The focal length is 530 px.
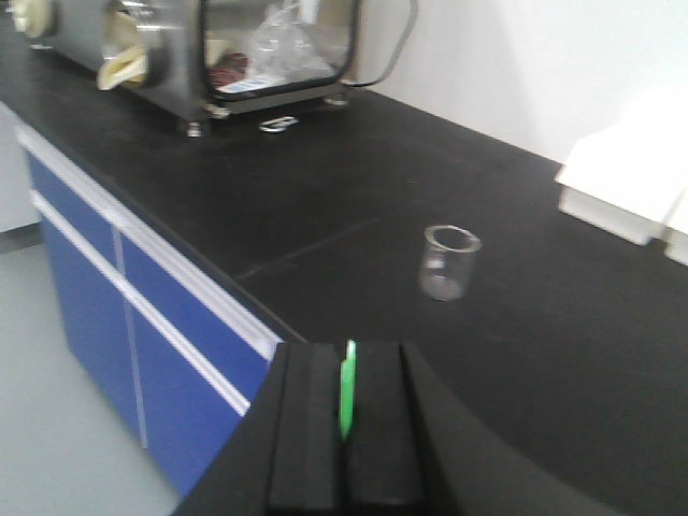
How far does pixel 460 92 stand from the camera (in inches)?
45.72

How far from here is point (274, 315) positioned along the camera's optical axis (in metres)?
0.567

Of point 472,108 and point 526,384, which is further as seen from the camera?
point 472,108

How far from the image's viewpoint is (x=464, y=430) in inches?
3.35

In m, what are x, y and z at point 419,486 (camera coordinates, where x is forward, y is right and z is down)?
(0.081, 0.011, 0.037)

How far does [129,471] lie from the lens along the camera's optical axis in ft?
3.843

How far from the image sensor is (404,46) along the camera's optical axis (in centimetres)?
122.4

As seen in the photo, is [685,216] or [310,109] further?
[310,109]

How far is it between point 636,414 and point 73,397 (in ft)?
4.175

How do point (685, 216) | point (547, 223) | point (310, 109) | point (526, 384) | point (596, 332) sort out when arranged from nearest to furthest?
1. point (526, 384)
2. point (596, 332)
3. point (685, 216)
4. point (547, 223)
5. point (310, 109)

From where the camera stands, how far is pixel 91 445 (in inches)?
47.92

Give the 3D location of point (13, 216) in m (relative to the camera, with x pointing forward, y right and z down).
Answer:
(1.762, -1.088, -0.082)

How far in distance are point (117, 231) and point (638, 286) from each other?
0.769 meters

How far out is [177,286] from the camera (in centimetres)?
76.3

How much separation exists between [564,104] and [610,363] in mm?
613

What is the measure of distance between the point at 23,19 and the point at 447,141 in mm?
900

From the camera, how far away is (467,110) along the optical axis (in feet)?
3.819

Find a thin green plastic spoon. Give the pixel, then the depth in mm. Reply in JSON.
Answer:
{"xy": [346, 392], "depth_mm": 102}
